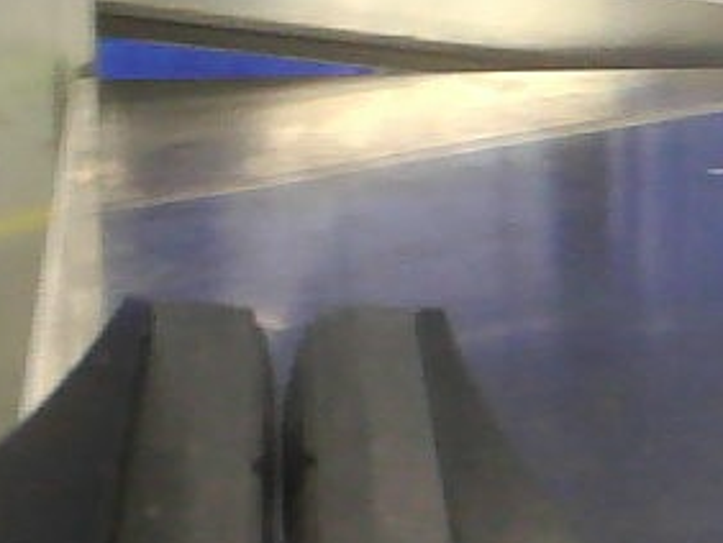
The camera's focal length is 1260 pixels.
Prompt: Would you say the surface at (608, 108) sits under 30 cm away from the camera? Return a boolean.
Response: false

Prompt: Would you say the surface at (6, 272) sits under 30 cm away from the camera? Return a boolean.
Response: false

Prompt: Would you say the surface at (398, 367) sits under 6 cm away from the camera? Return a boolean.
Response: false

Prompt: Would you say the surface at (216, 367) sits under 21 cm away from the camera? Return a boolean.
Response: true

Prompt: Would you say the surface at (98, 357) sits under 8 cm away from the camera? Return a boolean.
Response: false

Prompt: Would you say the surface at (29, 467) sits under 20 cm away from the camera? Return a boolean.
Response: true

